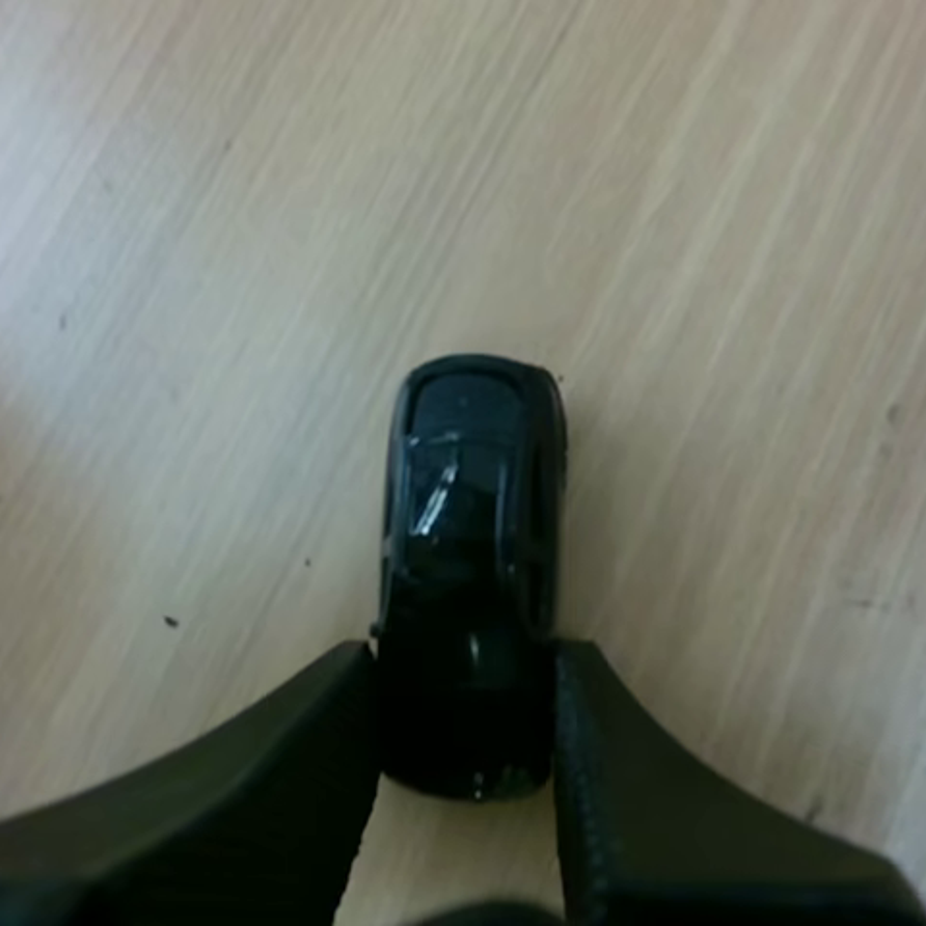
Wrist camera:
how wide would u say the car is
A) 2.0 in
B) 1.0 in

B

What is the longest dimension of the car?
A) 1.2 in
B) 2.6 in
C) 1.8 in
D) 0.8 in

B

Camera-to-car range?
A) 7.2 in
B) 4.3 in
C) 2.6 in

B

